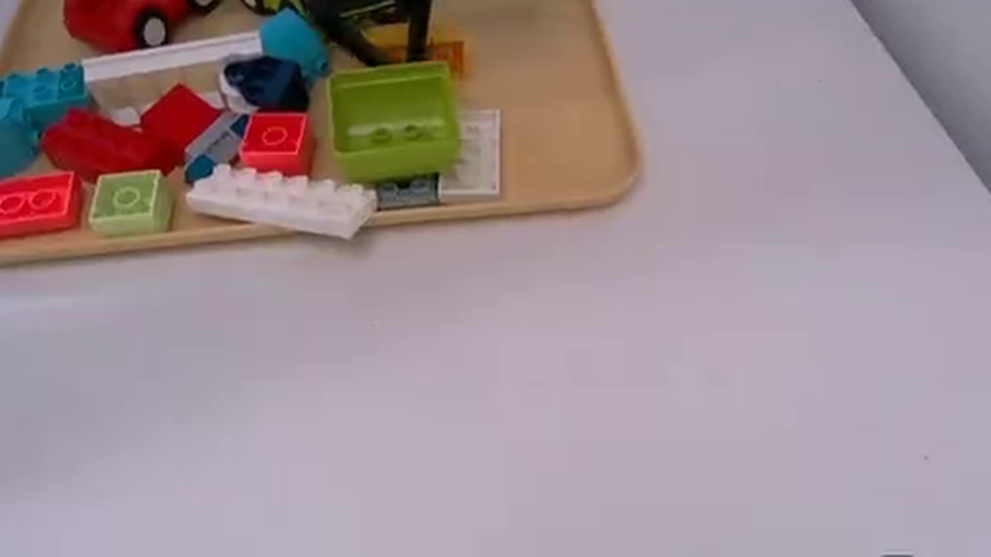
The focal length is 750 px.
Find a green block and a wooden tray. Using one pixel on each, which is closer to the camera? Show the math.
Green block: pixel (130, 205), depth ≈ 37.9 cm
Wooden tray: pixel (541, 63), depth ≈ 47.3 cm
Depths: 37.9 < 47.3
Closer: green block
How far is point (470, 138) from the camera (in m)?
0.420
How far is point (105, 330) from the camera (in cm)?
36.5
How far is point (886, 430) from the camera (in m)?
0.336
